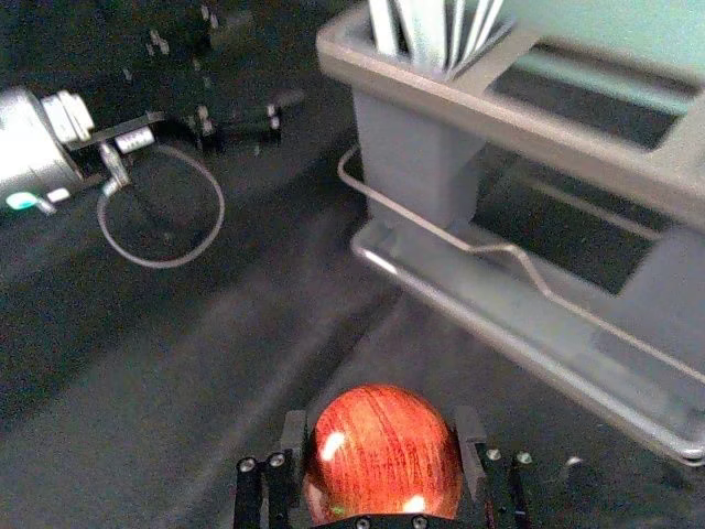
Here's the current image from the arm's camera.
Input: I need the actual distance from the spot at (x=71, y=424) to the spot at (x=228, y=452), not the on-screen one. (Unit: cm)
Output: That's roughly 11.0cm.
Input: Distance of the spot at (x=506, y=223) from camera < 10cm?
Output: Nope
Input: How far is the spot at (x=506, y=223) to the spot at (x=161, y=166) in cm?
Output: About 31.2cm.
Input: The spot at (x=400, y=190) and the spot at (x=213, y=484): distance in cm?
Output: Close to 20.1cm.
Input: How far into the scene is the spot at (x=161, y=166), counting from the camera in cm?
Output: That's 40.6cm.
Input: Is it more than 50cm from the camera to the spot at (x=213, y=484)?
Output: Nope
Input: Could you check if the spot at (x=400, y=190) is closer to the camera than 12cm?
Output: Nope
